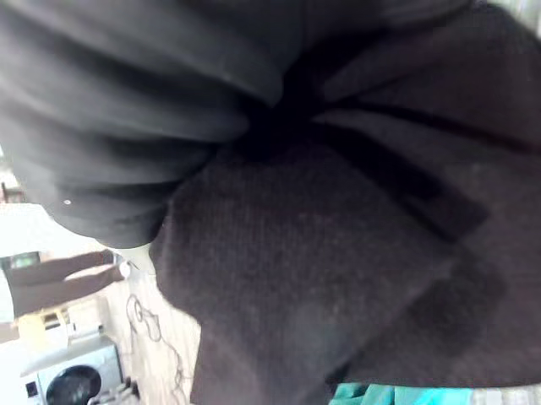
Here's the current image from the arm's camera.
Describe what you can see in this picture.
Dark fabric fills most of the view, with some teal material at the bottom and a bright room on the left where a person's legs, a pale floor with a cable and a front-loading machine are visible.

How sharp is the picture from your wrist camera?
It is rather soft and blurry, with the left background washed out by bright light.

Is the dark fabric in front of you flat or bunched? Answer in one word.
Bunched

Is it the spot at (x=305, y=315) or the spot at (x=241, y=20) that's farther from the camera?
spot at (x=305, y=315)

